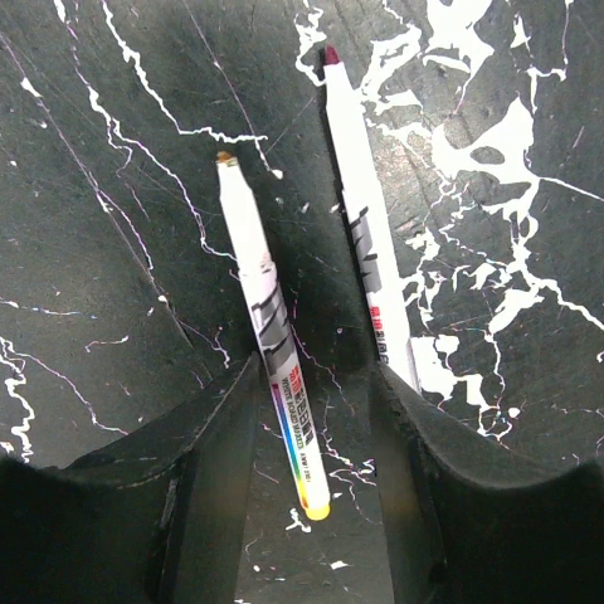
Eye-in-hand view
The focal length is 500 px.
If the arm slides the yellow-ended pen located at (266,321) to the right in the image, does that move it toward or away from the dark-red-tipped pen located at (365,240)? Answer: toward
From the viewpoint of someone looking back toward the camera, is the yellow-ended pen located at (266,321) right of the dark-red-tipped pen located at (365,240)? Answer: yes
